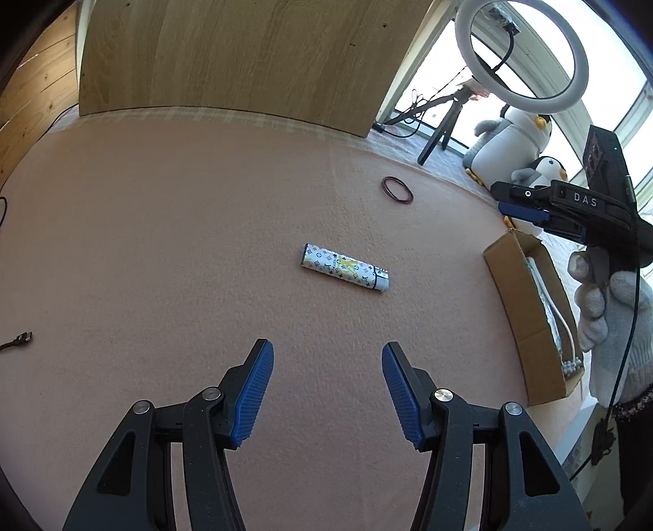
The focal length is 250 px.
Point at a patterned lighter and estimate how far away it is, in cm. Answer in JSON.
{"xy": [345, 268], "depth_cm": 21.8}
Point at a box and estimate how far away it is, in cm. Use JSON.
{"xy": [527, 311], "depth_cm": 25.9}
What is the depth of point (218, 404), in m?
0.069
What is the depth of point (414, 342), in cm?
21.9
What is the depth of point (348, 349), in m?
0.194
